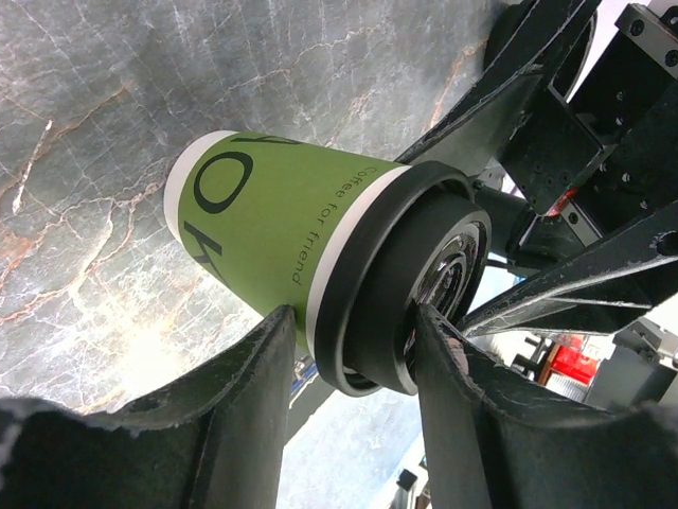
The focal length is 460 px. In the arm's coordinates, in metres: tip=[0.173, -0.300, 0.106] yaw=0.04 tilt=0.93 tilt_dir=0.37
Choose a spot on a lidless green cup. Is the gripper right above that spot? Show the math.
Lidless green cup: at (286, 207)
Going straight down, the gripper lands at: (175, 219)
Offset right in the image ~ 0.004 m
Offset up in the image ~ 0.028 m
Image right, in the arm's axes = (cos(yaw), sin(yaw)) = (cos(0.04), sin(0.04)) = (0.999, 0.040)
Image up, in the arm's axes = (-sin(yaw), cos(yaw)) = (-0.040, 0.999)
Move = offset right * image right + offset up * image up = 0.004 * (0.999, 0.040) + 0.028 * (-0.040, 0.999) = (0.003, 0.028) m
New position = tip + move = (0.173, -0.300) + (0.003, 0.028) = (0.176, -0.272) m
Length of the move = sqrt(0.003**2 + 0.028**2) = 0.028 m
Lined up (within 0.02 m)? 0.028 >= 0.02, so no
